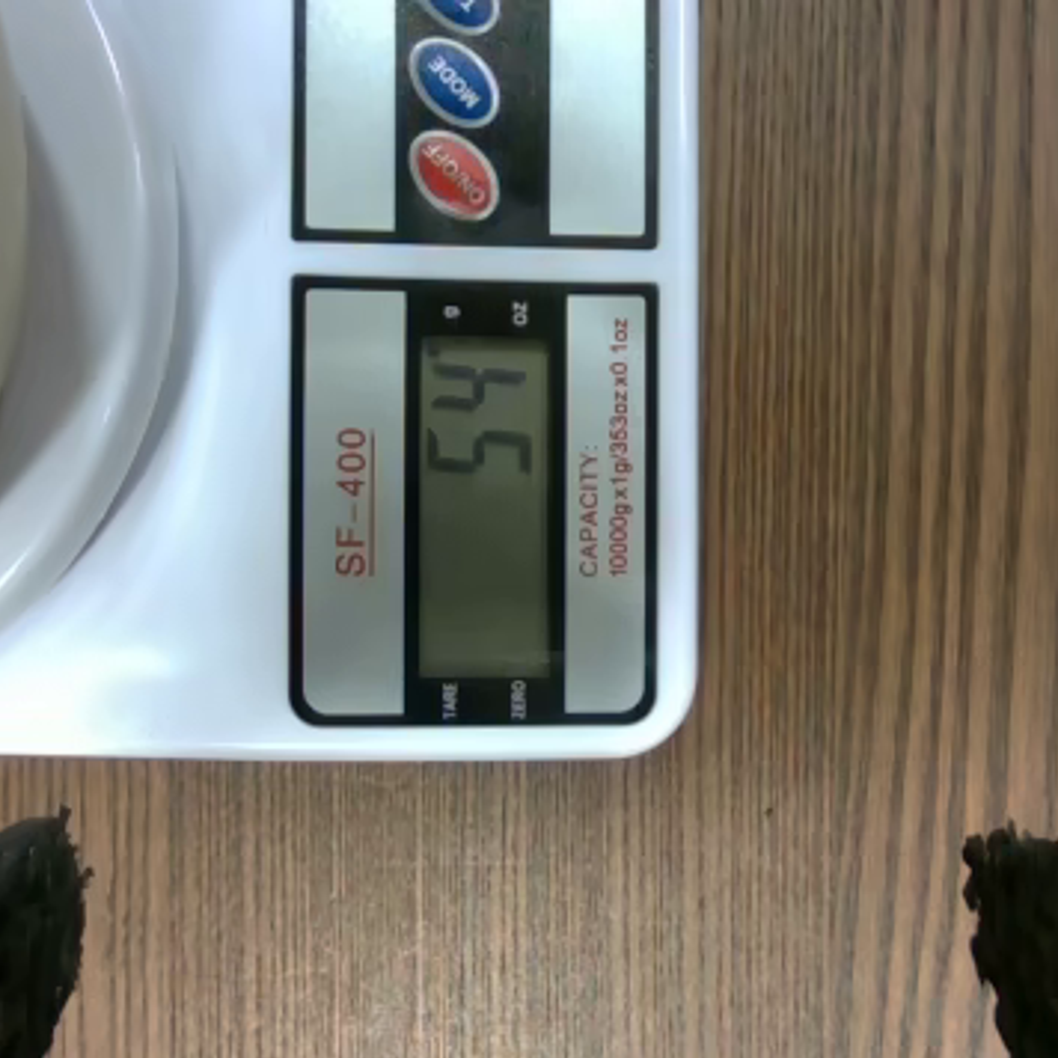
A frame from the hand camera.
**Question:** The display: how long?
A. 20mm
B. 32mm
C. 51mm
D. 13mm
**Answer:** C

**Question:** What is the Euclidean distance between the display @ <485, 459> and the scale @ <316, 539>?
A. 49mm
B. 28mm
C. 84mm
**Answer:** B

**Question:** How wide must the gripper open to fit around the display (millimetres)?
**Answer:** 19mm

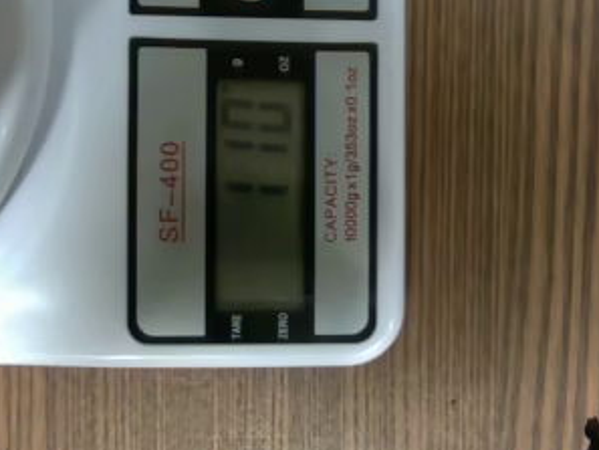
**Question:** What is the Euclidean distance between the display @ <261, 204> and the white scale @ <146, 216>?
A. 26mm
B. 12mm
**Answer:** A

